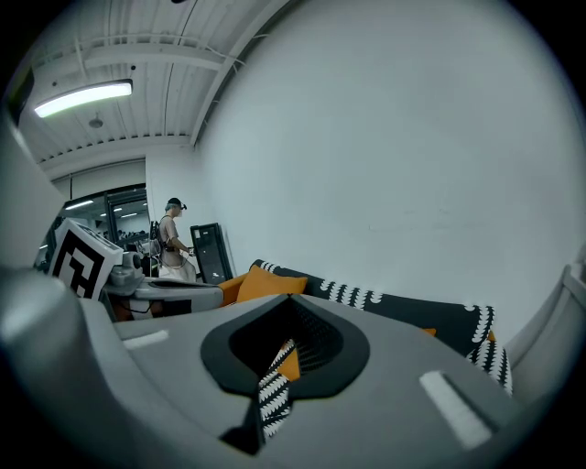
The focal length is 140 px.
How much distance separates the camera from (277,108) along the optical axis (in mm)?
730

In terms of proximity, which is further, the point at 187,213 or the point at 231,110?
the point at 187,213

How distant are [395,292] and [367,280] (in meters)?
0.135

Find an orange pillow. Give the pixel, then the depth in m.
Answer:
(261, 284), 0.859 m

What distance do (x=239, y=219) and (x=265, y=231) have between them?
1.582ft

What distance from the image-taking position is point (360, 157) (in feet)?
1.626

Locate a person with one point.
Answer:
[172,240]

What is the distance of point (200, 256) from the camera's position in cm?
172.3

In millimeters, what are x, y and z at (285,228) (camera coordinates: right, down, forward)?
(-58, -23, 916)

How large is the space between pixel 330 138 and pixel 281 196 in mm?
453

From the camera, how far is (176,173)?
6.873 feet

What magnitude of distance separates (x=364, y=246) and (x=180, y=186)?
3108 millimetres

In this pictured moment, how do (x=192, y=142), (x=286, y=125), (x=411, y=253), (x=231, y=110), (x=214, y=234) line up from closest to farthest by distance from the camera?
(x=411, y=253) < (x=286, y=125) < (x=231, y=110) < (x=214, y=234) < (x=192, y=142)

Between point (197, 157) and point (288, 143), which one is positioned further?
point (197, 157)

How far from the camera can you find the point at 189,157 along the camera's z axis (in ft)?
7.374

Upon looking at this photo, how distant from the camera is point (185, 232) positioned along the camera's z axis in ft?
7.304

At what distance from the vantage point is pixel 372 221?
52.4cm

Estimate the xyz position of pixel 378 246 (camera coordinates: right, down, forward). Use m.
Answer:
(0.355, 0.062, 0.524)

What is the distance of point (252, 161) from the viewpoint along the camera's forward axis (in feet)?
3.404
